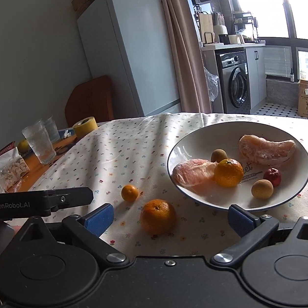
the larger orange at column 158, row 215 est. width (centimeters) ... 4
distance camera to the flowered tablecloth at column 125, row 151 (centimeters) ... 39
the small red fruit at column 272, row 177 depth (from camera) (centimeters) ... 21
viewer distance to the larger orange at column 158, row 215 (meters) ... 0.19
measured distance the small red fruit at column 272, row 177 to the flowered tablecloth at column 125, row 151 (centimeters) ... 30
